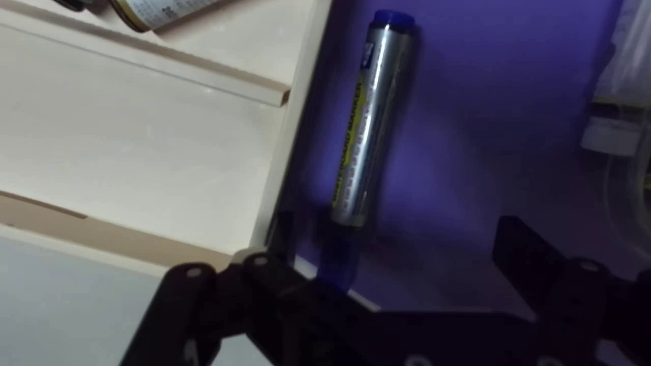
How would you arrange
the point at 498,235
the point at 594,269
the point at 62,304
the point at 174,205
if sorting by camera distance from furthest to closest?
the point at 62,304, the point at 174,205, the point at 498,235, the point at 594,269

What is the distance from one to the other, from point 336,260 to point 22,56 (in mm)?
165

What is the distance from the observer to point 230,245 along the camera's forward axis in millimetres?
183

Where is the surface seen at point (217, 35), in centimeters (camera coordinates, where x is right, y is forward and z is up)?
(-4.7, 15.9, 6.3)

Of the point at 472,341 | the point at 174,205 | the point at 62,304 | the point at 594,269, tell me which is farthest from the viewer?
the point at 62,304

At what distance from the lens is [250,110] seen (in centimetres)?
16.6

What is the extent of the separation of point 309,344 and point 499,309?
135mm

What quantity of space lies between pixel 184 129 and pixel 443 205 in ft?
0.414

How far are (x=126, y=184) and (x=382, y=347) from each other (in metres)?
0.152

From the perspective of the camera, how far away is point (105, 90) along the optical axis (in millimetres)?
166

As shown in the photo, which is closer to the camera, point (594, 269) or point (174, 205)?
point (594, 269)

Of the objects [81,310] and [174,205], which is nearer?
[174,205]

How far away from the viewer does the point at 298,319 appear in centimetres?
9.1

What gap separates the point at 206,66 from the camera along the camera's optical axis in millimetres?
156

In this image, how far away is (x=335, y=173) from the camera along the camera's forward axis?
17.5cm

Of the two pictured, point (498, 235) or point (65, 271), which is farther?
point (65, 271)

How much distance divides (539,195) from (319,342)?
0.458ft

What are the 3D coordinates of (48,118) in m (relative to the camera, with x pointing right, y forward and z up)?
(-0.127, 0.170, 0.030)

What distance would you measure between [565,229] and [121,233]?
212 millimetres

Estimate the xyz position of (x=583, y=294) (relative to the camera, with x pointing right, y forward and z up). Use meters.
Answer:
(0.065, 0.095, -0.028)

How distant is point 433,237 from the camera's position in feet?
0.603

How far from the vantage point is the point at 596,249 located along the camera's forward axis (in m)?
0.183

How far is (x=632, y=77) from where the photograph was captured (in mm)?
144
